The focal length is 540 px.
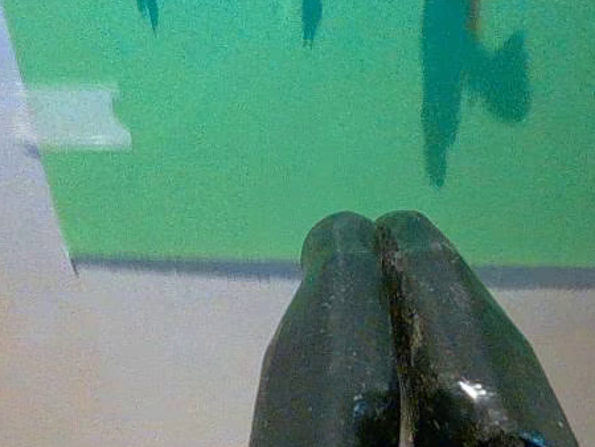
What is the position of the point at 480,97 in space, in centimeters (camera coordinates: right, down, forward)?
(12.3, -8.4, 34.3)

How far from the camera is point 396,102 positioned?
35.0 centimetres

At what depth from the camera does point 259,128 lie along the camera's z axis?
370mm

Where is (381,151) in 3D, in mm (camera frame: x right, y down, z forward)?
(60, -51, 369)

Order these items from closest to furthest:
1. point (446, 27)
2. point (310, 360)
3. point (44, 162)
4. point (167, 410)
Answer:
point (310, 360), point (446, 27), point (44, 162), point (167, 410)

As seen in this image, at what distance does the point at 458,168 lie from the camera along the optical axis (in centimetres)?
37.1

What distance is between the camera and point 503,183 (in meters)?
0.374

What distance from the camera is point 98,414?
54.8cm

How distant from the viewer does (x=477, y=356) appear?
0.196 ft

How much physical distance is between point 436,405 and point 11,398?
1.939ft

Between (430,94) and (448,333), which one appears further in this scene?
(430,94)

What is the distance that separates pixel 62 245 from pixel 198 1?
0.756 ft

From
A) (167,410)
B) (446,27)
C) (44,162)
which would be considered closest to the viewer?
(446,27)

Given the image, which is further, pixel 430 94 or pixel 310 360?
pixel 430 94

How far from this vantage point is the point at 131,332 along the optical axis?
19.06 inches

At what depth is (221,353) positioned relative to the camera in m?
0.488

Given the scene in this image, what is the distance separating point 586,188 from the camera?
37.2 cm

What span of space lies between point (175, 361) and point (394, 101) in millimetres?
311

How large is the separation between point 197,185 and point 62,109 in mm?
107

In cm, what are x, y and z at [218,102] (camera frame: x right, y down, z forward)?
(-5.3, -8.3, 36.3)

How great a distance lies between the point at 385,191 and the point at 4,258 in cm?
31.9

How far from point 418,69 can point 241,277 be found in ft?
0.709

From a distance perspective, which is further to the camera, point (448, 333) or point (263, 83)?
point (263, 83)
